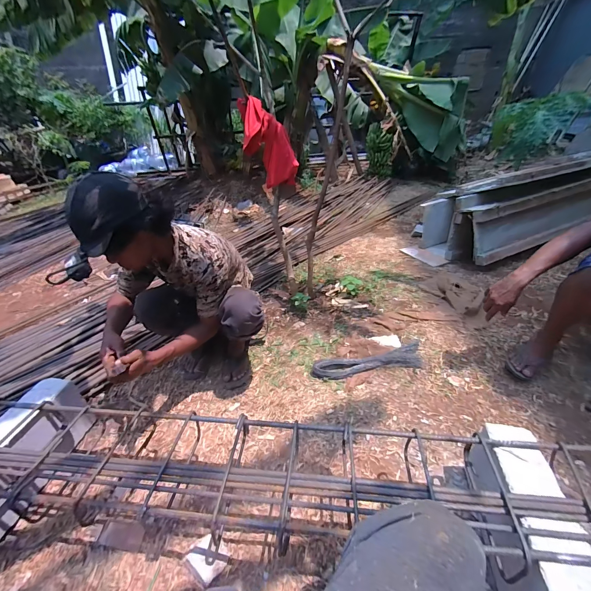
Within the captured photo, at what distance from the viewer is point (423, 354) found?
114.9 centimetres

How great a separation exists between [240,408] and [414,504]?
690 millimetres

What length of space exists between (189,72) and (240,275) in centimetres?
201.3

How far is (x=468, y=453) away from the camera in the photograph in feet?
2.346

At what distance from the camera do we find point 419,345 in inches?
46.79

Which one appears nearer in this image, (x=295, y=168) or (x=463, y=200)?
(x=295, y=168)

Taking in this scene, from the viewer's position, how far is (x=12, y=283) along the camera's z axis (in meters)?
1.676

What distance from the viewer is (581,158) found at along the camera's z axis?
1659 mm

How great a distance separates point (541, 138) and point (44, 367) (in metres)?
2.900

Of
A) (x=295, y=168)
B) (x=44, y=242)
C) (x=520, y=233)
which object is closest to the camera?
(x=295, y=168)

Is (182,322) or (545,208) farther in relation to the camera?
(545,208)

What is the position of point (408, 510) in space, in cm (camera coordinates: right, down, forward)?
(16.1, 30.6, 41.3)

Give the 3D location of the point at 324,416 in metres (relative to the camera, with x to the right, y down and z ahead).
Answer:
(0.096, 0.399, 0.956)

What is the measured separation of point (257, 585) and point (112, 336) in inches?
28.47

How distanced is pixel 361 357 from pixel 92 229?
0.944 meters

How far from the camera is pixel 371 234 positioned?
2.267 m

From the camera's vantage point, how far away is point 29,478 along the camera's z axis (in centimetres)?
62.3

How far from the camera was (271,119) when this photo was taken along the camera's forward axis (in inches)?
45.12

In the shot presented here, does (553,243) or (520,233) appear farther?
(520,233)

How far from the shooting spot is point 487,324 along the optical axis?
122.2 centimetres

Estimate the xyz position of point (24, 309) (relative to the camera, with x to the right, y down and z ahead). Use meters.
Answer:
(-1.410, 0.074, 1.507)

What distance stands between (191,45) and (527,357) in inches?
107.94

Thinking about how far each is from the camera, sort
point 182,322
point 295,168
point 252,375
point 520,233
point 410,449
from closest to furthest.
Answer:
point 410,449 → point 182,322 → point 252,375 → point 295,168 → point 520,233
